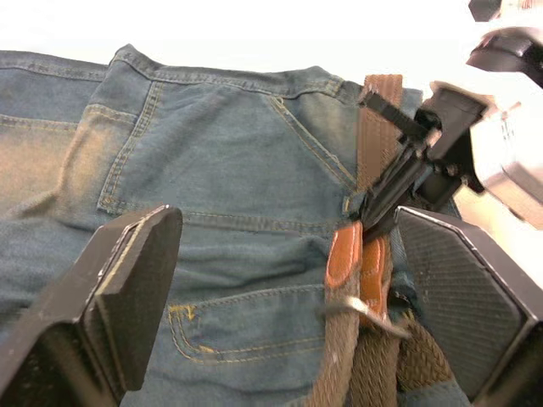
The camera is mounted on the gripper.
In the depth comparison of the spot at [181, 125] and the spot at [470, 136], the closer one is the spot at [470, 136].
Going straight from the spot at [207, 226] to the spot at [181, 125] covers 10 centimeters.
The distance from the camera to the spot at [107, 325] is 6 centimeters.
